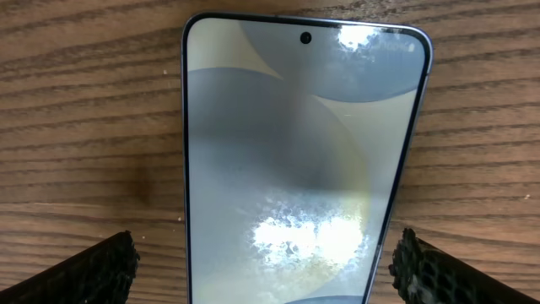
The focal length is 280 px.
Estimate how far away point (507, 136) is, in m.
0.10
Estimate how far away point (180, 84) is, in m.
0.10
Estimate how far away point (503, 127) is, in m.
0.10
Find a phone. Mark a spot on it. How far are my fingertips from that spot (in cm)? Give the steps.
Where the fingertips would meet: at (267, 249), depth ≈ 9.5 cm
Phone: at (305, 85), depth ≈ 8.7 cm
Ahead = object depth − fingertip depth = 8.7 − 9.5 = -0.8 cm
Right of the fingertips ≈ 1.2 cm
Down from the fingertips ≈ -5.5 cm
Total distance = √(ahead² + right² + down²) = √((-0.8)² + 1.2² + (-5.5)²) = 5.7 cm
